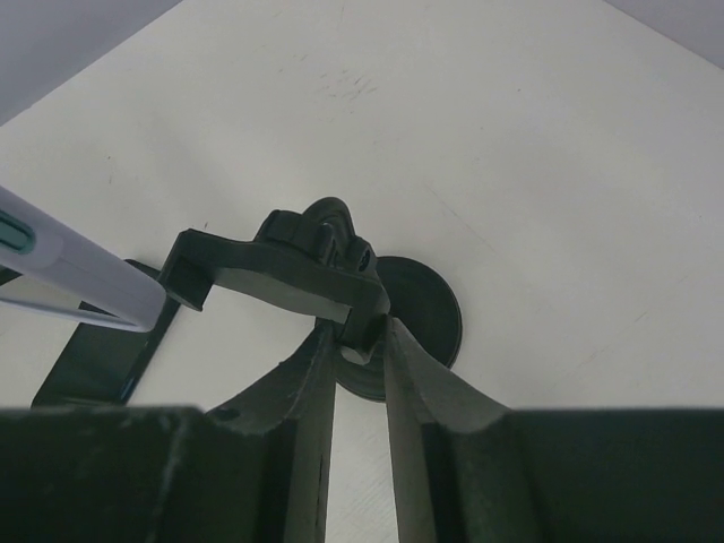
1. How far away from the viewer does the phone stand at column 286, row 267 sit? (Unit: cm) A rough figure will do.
15 centimetres
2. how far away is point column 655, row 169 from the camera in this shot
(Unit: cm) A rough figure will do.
35 centimetres
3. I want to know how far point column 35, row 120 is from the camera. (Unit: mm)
505 millimetres
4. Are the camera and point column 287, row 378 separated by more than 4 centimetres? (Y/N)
Y
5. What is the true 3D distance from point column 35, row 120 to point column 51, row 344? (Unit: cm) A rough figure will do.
28 centimetres
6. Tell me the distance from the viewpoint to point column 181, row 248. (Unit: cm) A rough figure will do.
16 centimetres
